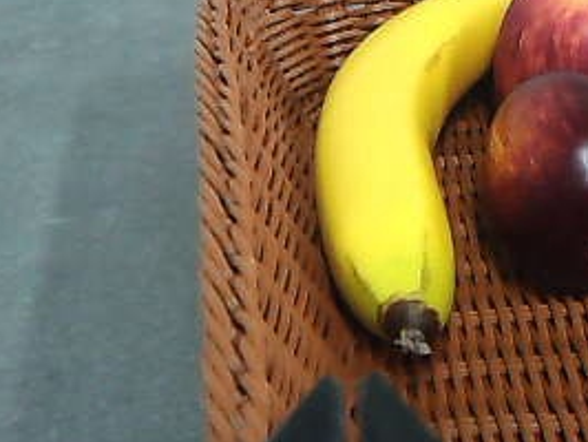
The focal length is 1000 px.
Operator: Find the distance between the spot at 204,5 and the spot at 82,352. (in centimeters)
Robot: 14.4 cm
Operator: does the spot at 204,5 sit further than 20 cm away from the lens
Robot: yep
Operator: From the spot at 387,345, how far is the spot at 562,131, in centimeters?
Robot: 8.1 cm
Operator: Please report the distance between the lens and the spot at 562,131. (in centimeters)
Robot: 28.4 cm
